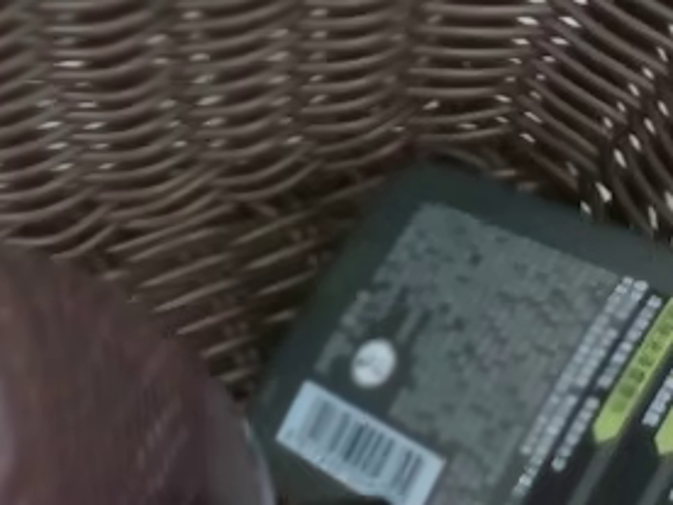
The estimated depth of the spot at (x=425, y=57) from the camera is 11.8 in.
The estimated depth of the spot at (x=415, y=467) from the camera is 10.0 in.
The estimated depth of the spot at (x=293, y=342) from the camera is 10.9 in.
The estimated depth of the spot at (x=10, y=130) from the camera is 10.4 in.
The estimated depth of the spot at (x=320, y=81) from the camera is 11.6 in.
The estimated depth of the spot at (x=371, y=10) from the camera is 11.0 in.
